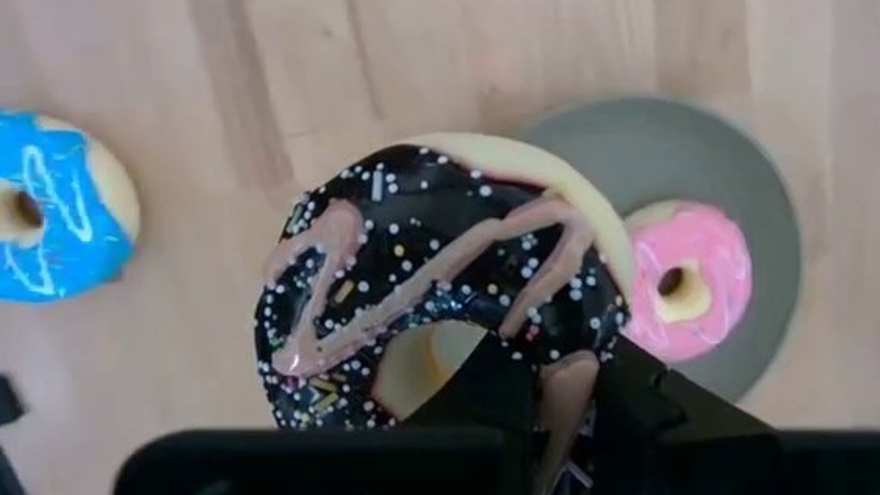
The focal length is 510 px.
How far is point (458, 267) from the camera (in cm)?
8.4
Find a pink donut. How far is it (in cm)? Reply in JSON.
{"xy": [691, 252], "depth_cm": 25.7}
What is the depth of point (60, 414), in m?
0.27
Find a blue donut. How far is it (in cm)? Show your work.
Position in the image: (64, 240)
Edge pixels: (66, 124), (66, 296)
Span in pixels = 296 - 124 = 172 px
Physical span: about 7.6 cm
Depth = focal length * physical span / span in pixels = 510 * 7.6 / 172 = 22.5 cm
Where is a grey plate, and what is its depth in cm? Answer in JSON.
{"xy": [656, 151], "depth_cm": 26.5}
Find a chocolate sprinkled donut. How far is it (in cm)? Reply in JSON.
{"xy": [423, 243], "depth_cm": 8.5}
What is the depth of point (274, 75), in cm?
23.6
